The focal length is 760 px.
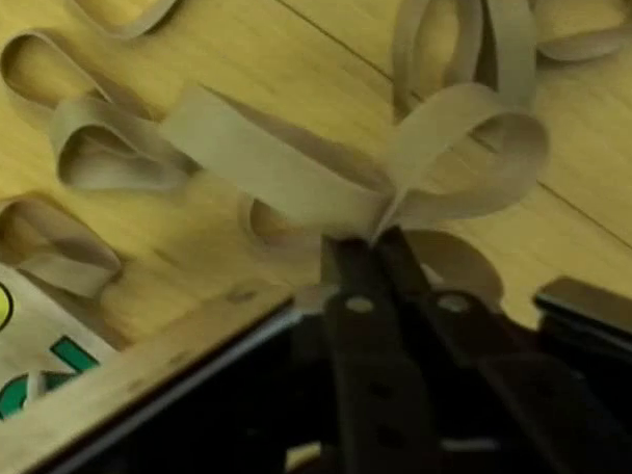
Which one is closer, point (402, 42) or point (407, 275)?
point (407, 275)

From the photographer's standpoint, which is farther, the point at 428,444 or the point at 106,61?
the point at 106,61

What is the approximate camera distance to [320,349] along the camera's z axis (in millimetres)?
118

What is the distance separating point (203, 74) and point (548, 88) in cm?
12.6

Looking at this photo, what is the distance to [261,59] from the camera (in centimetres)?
24.4

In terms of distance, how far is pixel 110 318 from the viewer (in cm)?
27.4

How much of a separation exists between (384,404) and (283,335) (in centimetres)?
3.0

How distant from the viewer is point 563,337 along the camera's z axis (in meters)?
0.128

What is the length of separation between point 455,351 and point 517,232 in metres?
0.203

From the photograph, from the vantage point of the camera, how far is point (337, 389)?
99 millimetres

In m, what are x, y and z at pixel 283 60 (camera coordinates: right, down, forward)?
(-0.011, -0.058, 0.246)

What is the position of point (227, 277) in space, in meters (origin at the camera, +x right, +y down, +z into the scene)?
(-0.033, 0.015, 0.281)

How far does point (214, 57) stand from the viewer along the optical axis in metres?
0.239

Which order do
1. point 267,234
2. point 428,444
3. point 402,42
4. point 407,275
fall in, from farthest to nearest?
point 267,234
point 402,42
point 407,275
point 428,444

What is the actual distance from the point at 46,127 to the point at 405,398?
0.574ft

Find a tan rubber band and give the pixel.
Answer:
(278,164)

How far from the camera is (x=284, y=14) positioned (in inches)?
9.42

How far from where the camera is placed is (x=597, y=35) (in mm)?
273
